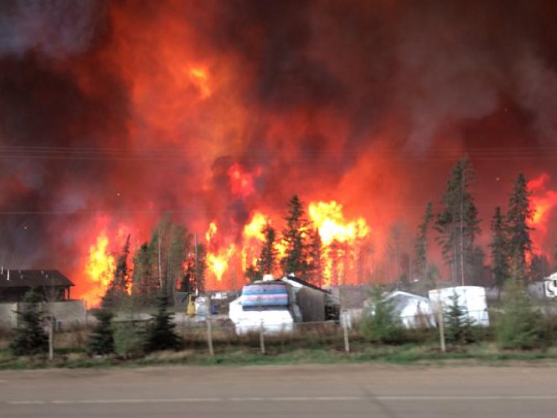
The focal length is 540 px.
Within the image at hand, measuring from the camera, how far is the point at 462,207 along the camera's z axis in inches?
2681

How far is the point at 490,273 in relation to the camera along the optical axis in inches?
3130

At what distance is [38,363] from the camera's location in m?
18.9

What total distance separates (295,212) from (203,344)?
168 feet

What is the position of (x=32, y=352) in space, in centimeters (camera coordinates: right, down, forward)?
(-914, 536, 2000)

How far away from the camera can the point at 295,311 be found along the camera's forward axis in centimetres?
2634

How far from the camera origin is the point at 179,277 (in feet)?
256

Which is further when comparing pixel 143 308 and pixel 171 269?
pixel 171 269

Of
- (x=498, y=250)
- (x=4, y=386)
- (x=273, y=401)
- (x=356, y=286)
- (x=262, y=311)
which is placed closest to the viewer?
(x=273, y=401)

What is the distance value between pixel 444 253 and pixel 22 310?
61019 millimetres

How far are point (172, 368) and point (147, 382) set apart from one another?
125 inches

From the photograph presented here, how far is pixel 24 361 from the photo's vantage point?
19.1 metres

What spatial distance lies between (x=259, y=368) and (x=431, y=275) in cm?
4855

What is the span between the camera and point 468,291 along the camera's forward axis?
2475cm

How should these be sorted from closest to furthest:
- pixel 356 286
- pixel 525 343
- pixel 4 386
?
pixel 4 386, pixel 525 343, pixel 356 286

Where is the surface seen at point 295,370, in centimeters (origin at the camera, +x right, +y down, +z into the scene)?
(51, 479, 1609)

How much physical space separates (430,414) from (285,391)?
12.3 ft

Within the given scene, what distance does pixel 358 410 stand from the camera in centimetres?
978

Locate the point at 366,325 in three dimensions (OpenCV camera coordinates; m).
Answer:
(3.26, 4.35, 20.20)

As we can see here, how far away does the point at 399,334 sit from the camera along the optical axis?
2028 cm

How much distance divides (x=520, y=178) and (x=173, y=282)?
4917cm

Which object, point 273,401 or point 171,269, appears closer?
point 273,401

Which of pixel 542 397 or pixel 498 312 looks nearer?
pixel 542 397
